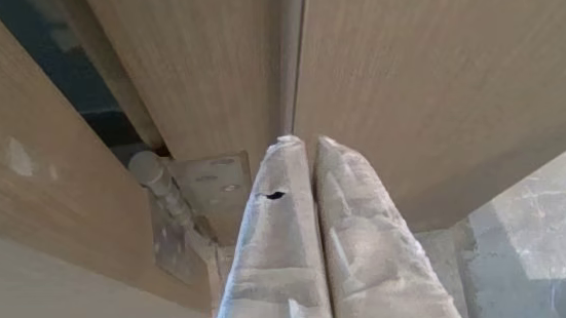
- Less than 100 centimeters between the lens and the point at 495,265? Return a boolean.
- True
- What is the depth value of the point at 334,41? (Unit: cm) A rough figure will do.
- 21 centimeters
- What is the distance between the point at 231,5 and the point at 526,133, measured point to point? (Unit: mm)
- 212 millimeters
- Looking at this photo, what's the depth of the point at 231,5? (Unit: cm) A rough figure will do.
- 20 centimeters
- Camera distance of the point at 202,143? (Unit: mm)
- 333 millimeters
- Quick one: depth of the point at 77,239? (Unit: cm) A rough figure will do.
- 21 centimeters
